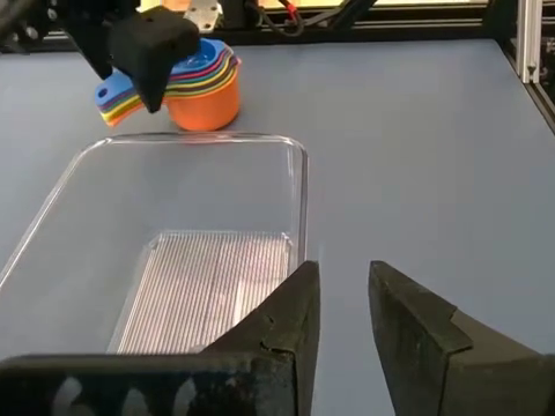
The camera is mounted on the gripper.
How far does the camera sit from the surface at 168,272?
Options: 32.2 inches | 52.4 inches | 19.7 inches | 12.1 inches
12.1 inches
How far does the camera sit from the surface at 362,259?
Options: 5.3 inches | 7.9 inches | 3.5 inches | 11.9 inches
11.9 inches
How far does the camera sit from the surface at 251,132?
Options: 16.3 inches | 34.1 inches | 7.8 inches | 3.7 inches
16.3 inches
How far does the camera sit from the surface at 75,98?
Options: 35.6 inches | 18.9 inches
18.9 inches
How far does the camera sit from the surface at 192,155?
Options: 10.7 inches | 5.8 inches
10.7 inches
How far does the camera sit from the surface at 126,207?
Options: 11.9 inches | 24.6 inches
11.9 inches
